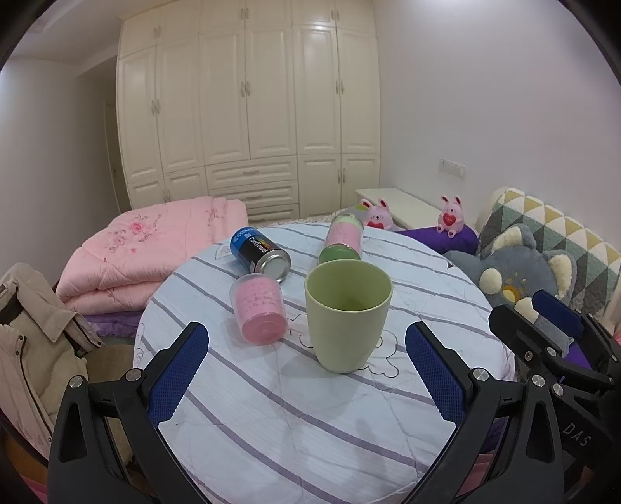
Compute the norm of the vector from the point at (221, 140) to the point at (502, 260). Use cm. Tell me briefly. roughly 203.3cm
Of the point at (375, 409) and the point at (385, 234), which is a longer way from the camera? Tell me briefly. Probably the point at (385, 234).
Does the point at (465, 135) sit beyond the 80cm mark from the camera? Yes
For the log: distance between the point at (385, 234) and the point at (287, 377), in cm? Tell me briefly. Close to 39.8cm.
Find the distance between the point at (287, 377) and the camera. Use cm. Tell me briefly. The depth is 22.7cm.
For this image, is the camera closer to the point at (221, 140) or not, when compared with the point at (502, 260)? No
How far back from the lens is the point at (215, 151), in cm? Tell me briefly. Depth: 177.3cm.
